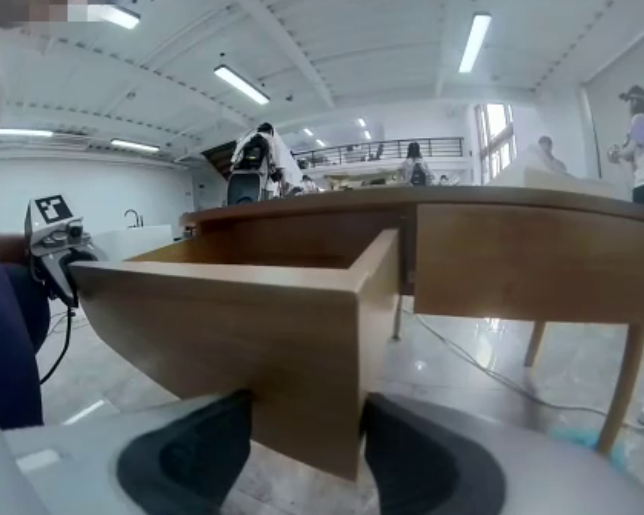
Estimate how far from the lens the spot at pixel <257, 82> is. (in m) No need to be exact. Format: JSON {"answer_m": 3.3}
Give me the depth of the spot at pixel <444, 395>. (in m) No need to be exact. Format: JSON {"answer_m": 0.5}
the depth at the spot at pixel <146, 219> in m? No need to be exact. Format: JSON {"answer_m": 5.1}
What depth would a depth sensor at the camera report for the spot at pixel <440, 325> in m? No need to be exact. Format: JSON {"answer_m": 0.9}
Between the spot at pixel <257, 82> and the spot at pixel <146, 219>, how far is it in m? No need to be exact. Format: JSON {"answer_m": 4.4}
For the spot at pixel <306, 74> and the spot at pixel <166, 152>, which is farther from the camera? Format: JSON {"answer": "spot at pixel <166, 152>"}
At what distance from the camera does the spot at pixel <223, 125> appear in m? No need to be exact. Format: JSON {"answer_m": 4.6}
